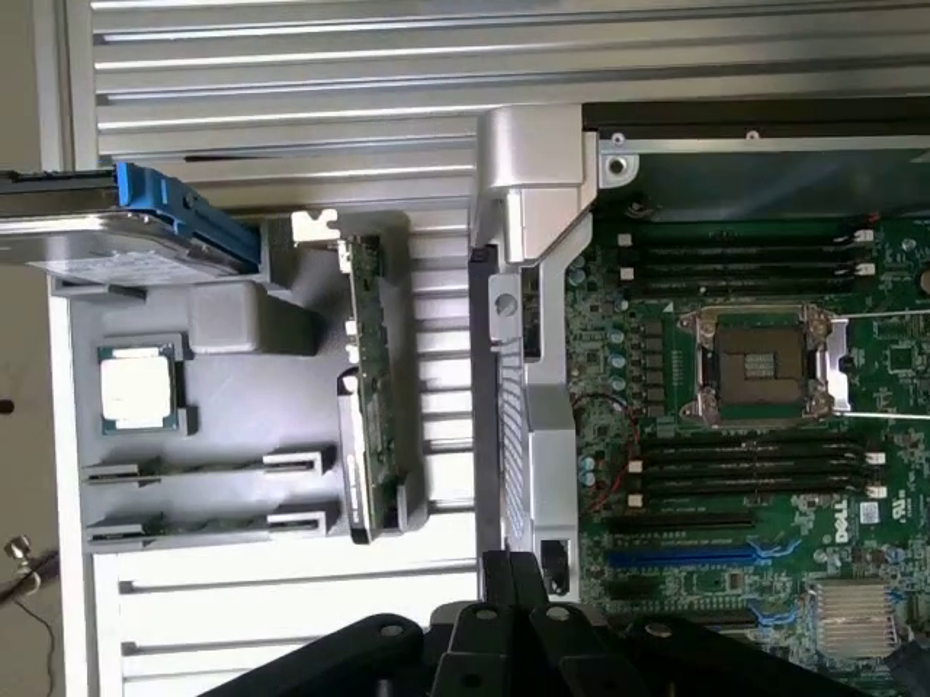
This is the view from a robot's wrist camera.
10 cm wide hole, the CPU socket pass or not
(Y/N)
Y
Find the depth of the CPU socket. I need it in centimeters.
Looks like 35.7 cm.
